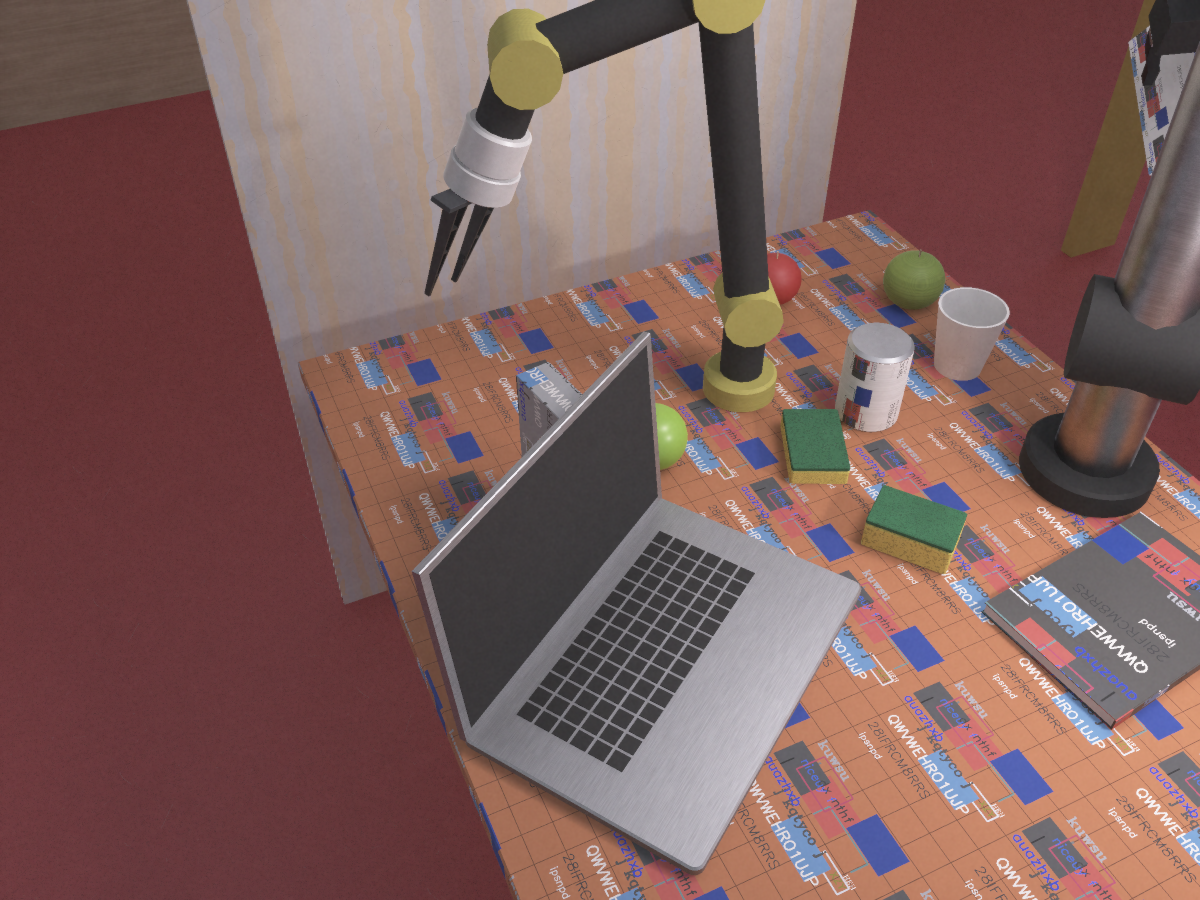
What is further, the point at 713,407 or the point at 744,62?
the point at 713,407

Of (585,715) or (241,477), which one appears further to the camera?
(241,477)

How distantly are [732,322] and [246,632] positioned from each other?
107.1 centimetres

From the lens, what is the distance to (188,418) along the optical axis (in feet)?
7.361

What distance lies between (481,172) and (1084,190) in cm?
196.9

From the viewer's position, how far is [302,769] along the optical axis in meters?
1.660

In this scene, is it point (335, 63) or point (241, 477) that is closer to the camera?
point (335, 63)

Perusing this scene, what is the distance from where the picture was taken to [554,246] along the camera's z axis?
1.596 meters

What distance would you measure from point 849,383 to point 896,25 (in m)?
2.861

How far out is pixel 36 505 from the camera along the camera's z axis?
2066 mm

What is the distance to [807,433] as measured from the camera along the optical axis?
1.244m

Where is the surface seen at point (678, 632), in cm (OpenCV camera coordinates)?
(7.6, 17.6, 105.8)

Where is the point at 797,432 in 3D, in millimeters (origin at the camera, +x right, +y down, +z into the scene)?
(224, -20, 1245)

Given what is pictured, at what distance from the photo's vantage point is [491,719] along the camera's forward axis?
38.94 inches

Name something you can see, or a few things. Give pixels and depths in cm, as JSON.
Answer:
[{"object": "sponge", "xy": [814, 446], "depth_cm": 122.8}]

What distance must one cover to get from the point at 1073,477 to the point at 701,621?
44.6 centimetres

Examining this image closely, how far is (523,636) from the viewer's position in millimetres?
1008

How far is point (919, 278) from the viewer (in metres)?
1.407
